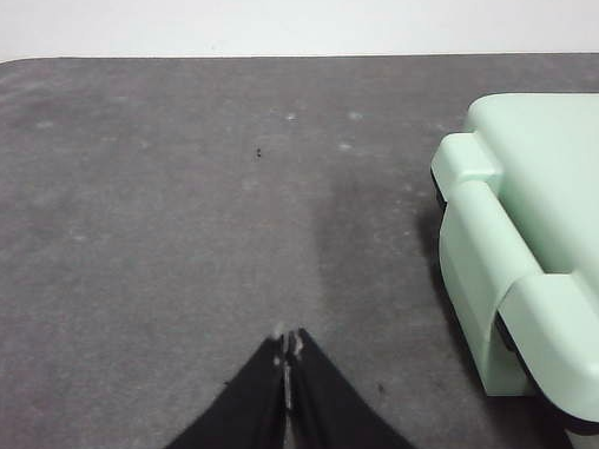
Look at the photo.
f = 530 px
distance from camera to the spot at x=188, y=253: 0.339 m
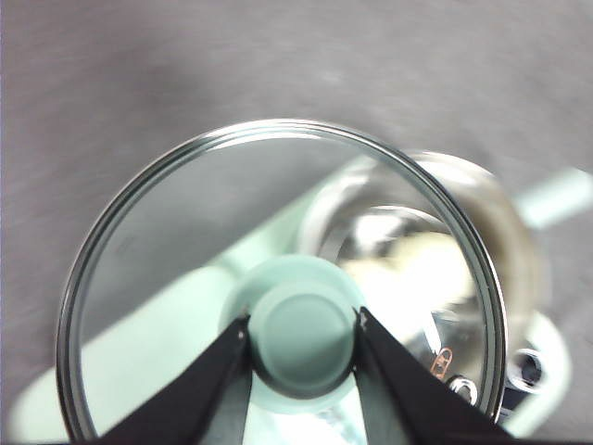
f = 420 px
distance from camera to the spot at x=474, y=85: 0.463 m
